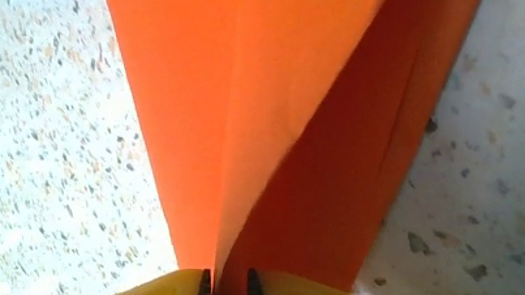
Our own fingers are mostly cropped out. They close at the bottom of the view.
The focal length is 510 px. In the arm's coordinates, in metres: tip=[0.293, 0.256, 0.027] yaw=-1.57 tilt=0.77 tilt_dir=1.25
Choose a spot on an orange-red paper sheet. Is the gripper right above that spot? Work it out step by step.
Orange-red paper sheet: at (291, 33)
Spot straight below the gripper: (229, 294)
Gap right in the image ~ 0.002 m
Gap up in the image ~ 0.046 m
Image right, in the arm's axes = (cos(yaw), sin(yaw)) = (cos(-1.57), sin(-1.57)) = (0.001, -1.000)
Image up, in the arm's axes = (-sin(yaw), cos(yaw)) = (1.000, 0.001)
Move = gap right * image right + gap up * image up = 0.002 * (0.001, -1.000) + 0.046 * (1.000, 0.001) = (0.046, -0.002) m
Target = tip + move = (0.293, 0.256) + (0.046, -0.002) = (0.339, 0.254) m
Length of the move = sqrt(0.046**2 + (-0.002)**2) = 0.046 m
Lined up (within 0.02 m)? 0.046 >= 0.02, so no
